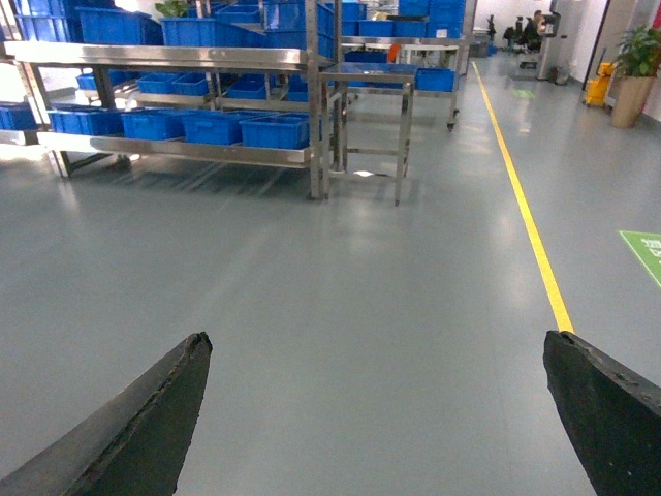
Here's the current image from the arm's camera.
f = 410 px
From the viewpoint of this photo, pixel (84,123) is 2.65 m away.
From the viewpoint of this photo, pixel (132,423) is 0.07 m away.
From the viewpoint of this photo, pixel (132,130) is 2.66 m away.
